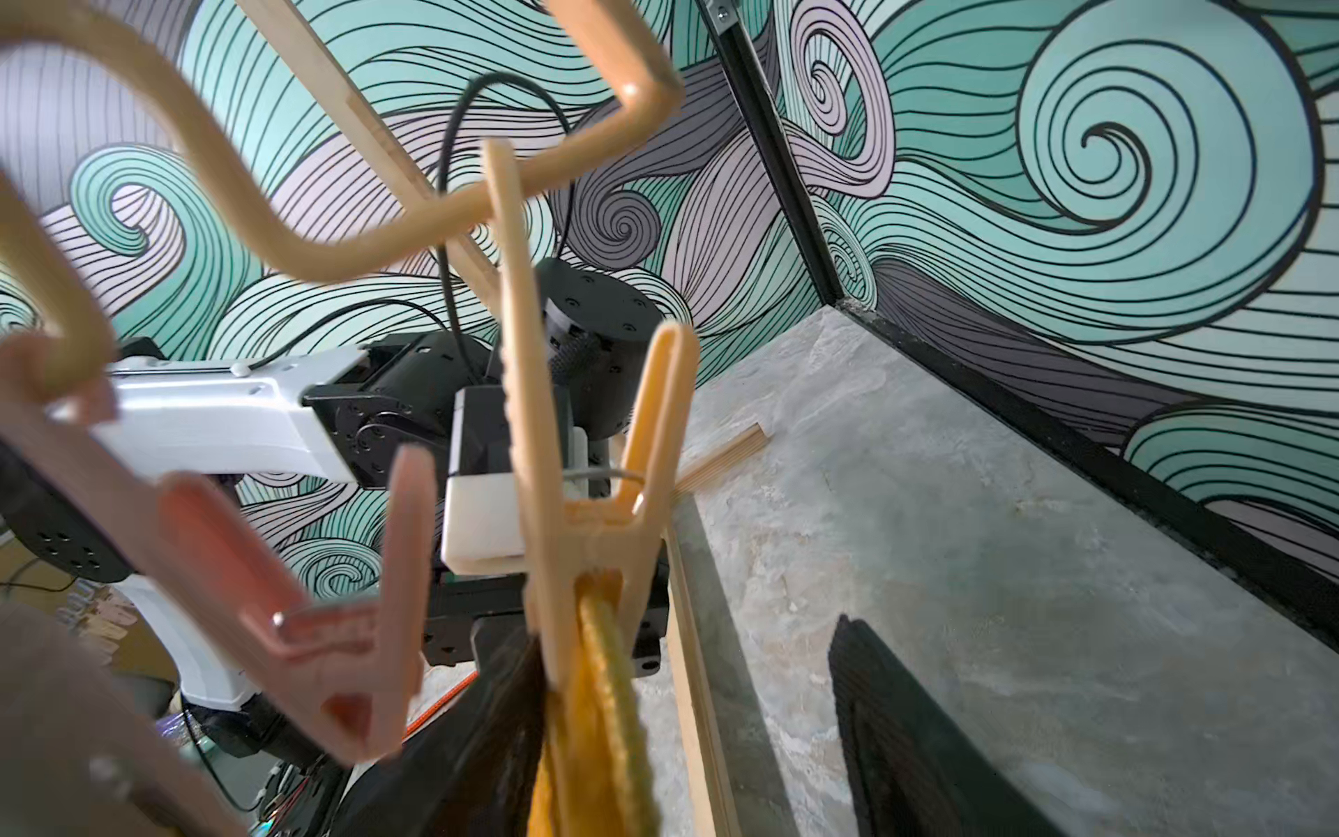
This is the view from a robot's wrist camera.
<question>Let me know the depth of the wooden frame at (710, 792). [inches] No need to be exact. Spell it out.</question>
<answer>Eleven inches</answer>
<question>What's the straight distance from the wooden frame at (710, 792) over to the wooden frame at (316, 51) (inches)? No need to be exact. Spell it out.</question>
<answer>Twenty inches</answer>
